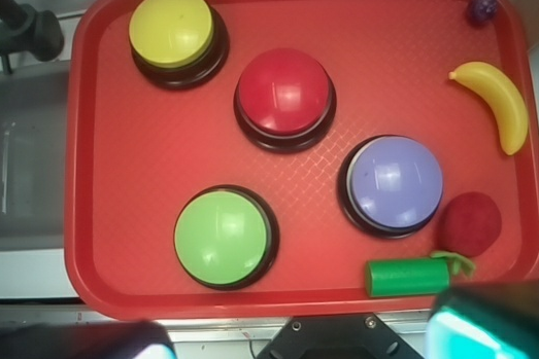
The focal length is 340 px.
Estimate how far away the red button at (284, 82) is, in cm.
31.7
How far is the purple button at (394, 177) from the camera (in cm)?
30.9
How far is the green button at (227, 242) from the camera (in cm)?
28.9
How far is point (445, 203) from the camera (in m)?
0.338
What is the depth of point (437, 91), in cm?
34.8
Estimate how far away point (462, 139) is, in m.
0.345
